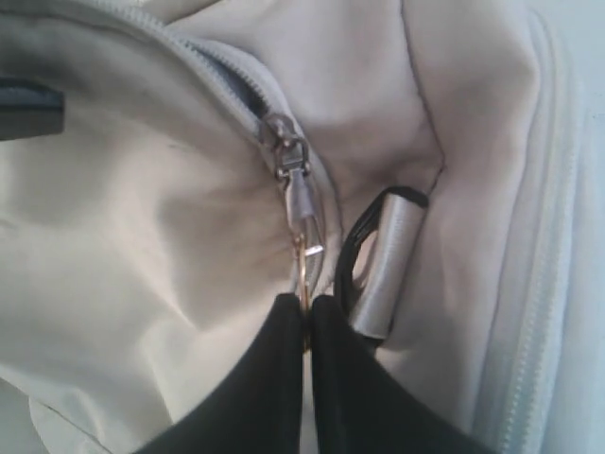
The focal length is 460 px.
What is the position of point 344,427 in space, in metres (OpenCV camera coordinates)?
(0.006, 0.030, 0.064)

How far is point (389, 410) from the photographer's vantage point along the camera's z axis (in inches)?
2.71

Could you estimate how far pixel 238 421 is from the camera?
0.215 feet

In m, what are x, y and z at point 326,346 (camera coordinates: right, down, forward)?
(0.005, 0.026, 0.090)

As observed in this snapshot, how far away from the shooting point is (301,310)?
106mm

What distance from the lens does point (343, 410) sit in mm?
69

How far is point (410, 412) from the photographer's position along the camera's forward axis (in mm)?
69

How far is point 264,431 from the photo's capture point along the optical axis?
0.063 meters

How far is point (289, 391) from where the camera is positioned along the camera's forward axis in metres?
0.076

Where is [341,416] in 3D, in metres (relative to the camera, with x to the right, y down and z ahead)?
(0.006, 0.030, 0.067)

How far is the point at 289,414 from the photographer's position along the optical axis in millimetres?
70

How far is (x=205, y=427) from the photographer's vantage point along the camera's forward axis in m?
0.064
